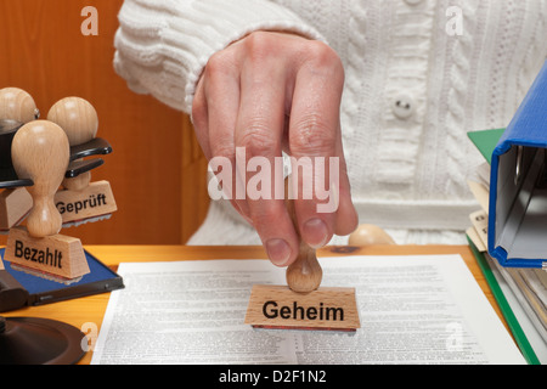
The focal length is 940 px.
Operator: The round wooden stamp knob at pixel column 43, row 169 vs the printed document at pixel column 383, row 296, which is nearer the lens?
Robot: The round wooden stamp knob is closer.
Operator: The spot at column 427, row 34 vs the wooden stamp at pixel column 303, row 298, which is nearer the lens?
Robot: The wooden stamp at pixel column 303, row 298 is closer.
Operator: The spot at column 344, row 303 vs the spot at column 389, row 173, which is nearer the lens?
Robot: The spot at column 344, row 303 is closer.
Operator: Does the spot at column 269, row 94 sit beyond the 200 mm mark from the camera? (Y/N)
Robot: Y.
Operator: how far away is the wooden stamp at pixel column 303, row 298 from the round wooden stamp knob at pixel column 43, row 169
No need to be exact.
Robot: It's about 150 mm.
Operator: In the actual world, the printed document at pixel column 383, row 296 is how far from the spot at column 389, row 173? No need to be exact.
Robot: Around 186 mm, point to point.
